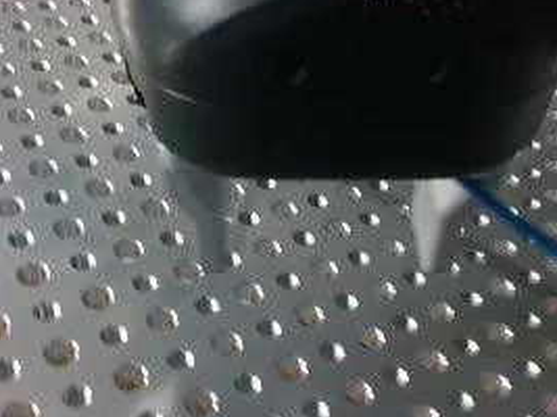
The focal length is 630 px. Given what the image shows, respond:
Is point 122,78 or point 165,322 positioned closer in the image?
point 165,322

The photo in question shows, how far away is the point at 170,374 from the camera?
0.567ft

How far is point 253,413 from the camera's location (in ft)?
0.557

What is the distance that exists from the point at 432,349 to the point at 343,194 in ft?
0.221

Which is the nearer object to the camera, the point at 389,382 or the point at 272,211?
the point at 389,382

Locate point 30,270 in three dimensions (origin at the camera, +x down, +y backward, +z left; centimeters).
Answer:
(1.8, -18.7, 7.3)

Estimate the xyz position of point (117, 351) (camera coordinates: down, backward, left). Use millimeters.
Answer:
(40, -174, 44)

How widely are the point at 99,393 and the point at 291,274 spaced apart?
70mm

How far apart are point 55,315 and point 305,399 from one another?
0.074 meters

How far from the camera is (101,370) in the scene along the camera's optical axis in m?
0.170

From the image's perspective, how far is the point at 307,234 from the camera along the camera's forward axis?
219 millimetres

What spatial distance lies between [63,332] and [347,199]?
0.362ft

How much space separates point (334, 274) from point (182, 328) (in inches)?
2.15

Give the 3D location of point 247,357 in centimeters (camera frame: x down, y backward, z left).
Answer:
(4.3, -18.1, 0.9)

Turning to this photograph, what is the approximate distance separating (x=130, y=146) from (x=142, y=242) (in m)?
0.045

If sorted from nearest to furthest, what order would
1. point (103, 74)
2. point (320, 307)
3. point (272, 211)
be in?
point (320, 307) < point (272, 211) < point (103, 74)

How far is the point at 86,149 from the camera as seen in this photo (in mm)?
225

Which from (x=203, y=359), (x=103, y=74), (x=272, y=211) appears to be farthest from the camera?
(x=103, y=74)

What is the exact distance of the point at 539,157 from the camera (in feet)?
0.902

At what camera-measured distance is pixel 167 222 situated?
20.9cm

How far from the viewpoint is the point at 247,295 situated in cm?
19.6

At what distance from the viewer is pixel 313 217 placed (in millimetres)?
224

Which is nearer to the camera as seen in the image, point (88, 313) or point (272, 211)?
point (88, 313)
